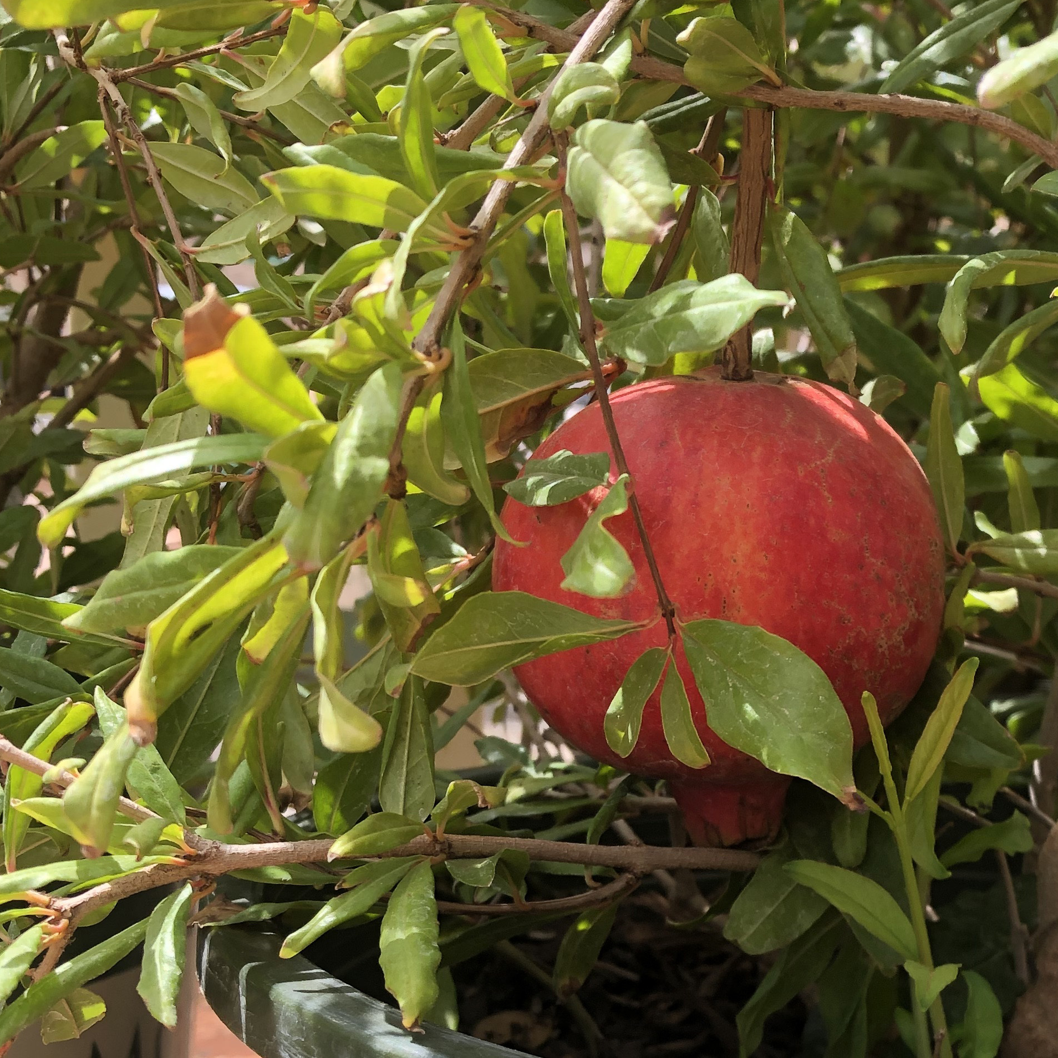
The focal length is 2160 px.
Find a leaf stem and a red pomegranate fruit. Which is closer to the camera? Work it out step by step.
Leaf stem: pixel (604, 397), depth ≈ 38.5 cm
Red pomegranate fruit: pixel (742, 557), depth ≈ 43.1 cm
Depths: 38.5 < 43.1
Answer: leaf stem
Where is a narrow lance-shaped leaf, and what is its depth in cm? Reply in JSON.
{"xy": [509, 636], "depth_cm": 39.3}
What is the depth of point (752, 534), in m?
0.43
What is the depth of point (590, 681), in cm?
44.6
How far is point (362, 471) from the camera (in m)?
0.32
